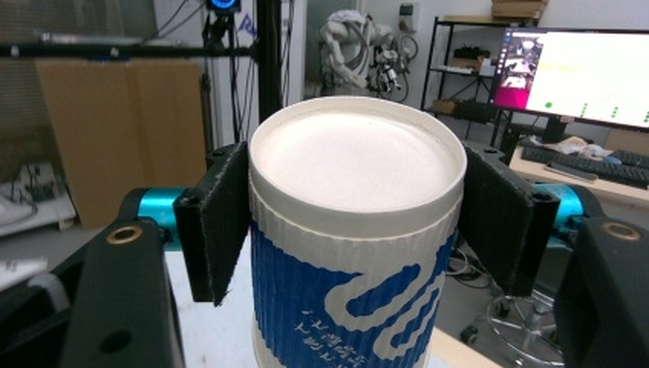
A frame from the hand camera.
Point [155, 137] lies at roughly 1.9 metres from the camera.
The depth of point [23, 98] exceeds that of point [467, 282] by 0.4 metres.
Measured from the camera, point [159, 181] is 2.0 metres away.
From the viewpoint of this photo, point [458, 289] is 1.7 metres away.
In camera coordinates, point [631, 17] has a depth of 2.3 metres.
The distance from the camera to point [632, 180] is 1.2 metres.
